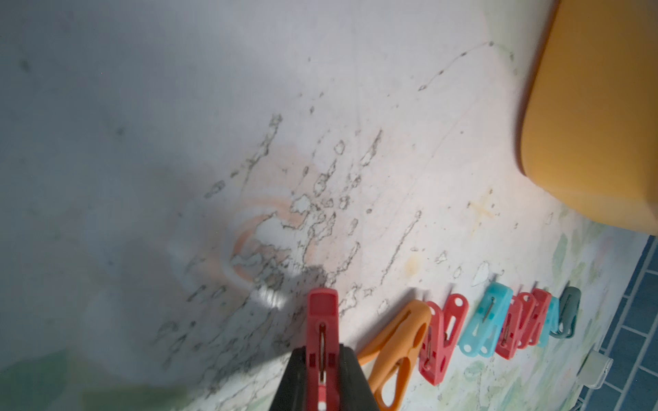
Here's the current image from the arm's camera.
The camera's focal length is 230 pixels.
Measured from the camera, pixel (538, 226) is 20 centimeters away.
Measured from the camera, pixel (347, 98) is 9 centimeters away.
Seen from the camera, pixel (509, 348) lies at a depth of 20 centimeters.
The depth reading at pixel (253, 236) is 8 centimeters.
